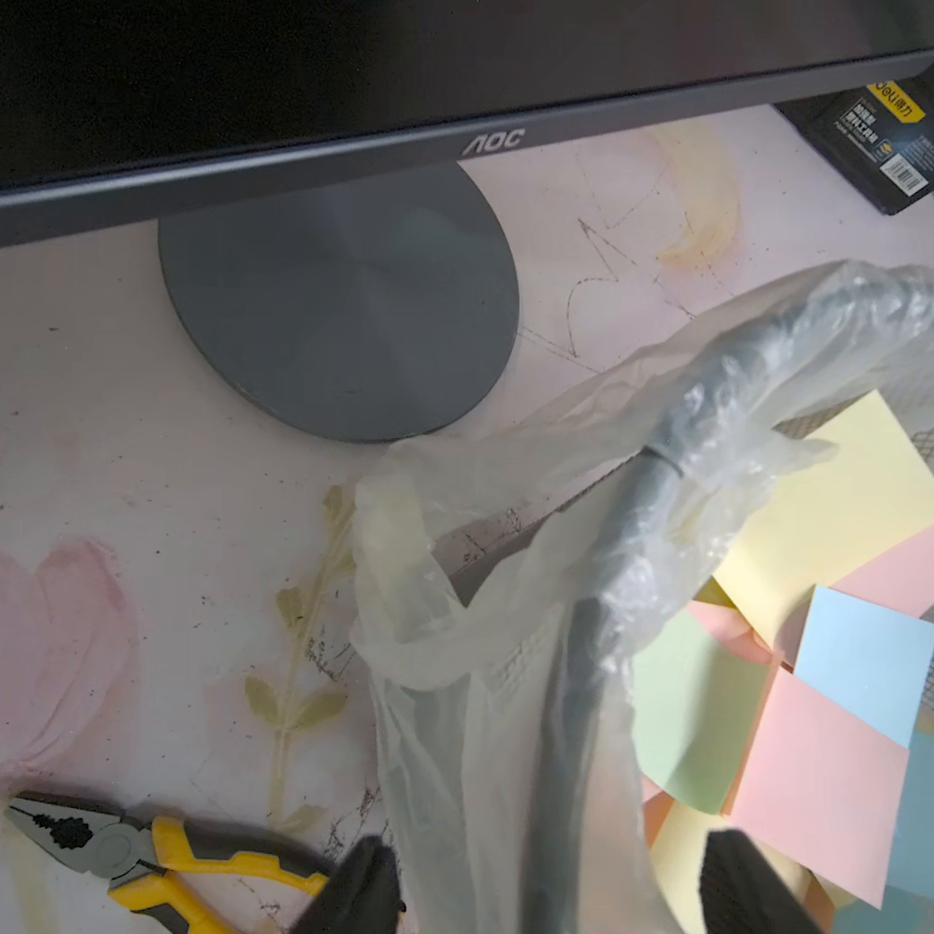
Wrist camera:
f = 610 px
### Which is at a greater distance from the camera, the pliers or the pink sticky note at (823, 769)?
The pliers.

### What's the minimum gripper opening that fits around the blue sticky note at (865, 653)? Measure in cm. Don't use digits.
Three centimetres.

